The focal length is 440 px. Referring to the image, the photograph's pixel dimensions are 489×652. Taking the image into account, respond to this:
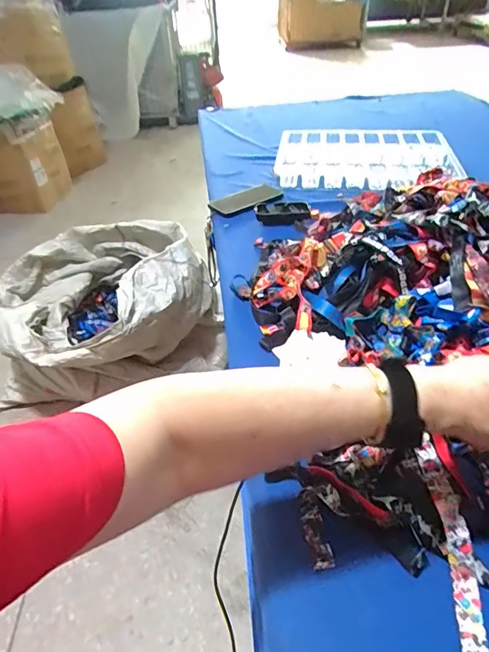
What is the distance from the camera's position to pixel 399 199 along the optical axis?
737 millimetres

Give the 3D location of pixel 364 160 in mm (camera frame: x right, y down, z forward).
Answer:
(313, -433, 1148)

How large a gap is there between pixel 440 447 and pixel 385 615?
168mm

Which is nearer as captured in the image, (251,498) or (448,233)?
(251,498)

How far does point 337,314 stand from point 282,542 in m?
0.314

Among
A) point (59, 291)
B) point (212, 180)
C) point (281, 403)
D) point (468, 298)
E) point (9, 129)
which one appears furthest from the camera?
point (9, 129)

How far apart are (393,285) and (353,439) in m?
0.347

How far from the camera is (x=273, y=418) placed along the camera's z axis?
12.48 inches

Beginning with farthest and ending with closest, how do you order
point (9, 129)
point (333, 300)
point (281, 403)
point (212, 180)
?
point (9, 129) > point (212, 180) > point (333, 300) > point (281, 403)

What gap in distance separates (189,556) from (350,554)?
84.7cm

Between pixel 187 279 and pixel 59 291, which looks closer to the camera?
pixel 187 279

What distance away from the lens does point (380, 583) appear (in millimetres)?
381

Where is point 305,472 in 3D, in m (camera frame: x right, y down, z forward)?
(0.062, 0.150, 0.447)

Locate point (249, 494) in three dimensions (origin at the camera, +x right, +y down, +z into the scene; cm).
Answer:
(0.5, 17.4, 45.5)

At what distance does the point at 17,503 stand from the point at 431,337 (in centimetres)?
45.9

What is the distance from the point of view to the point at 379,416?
330 millimetres

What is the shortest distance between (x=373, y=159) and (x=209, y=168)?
1.420ft

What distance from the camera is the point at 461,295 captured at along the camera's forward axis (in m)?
0.557

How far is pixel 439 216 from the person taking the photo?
597mm

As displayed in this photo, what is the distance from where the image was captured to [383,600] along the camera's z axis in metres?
0.375

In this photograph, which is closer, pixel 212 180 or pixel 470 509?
pixel 470 509

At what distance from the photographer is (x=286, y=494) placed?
44.1 cm

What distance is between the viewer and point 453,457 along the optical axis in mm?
446
